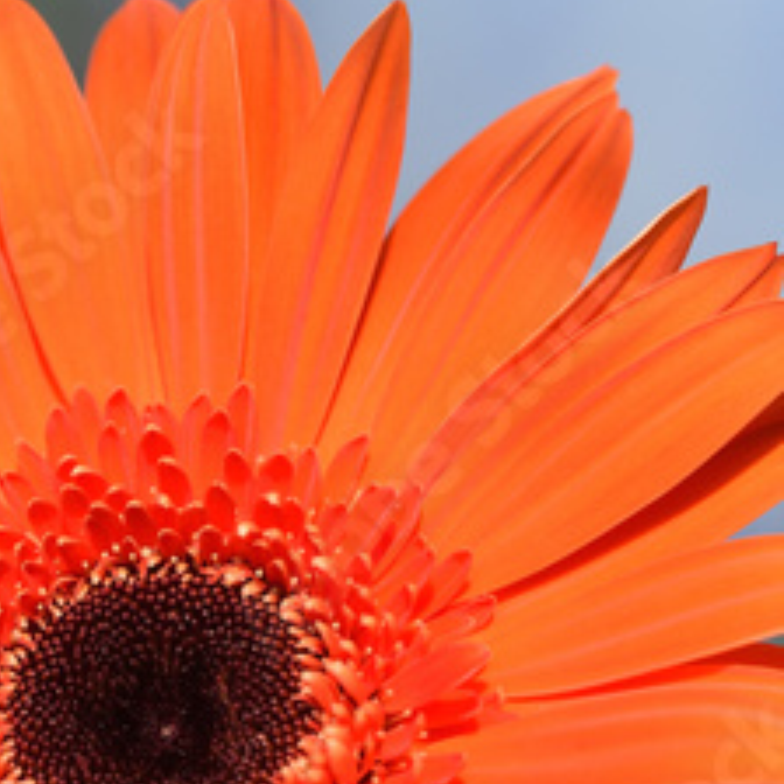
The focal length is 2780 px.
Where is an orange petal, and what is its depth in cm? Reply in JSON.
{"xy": [327, 236], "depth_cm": 19.9}
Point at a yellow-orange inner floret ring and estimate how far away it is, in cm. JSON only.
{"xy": [211, 547], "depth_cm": 21.3}
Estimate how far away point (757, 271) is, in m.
0.181
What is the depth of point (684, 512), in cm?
18.6
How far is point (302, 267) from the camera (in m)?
0.201
